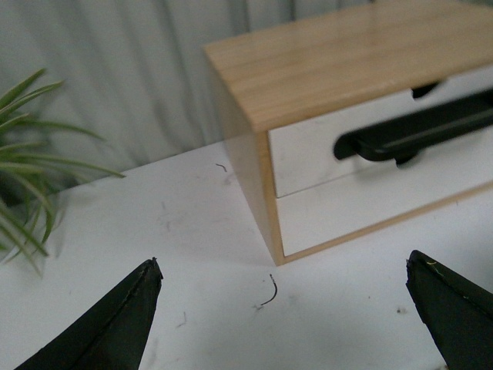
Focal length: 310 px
the drawer near [305, 163] approach depth from fingertips (centimeters) ... 18.5
hand lateral shift for the drawer near [305, 163] (centimeters) ... 4.7 right
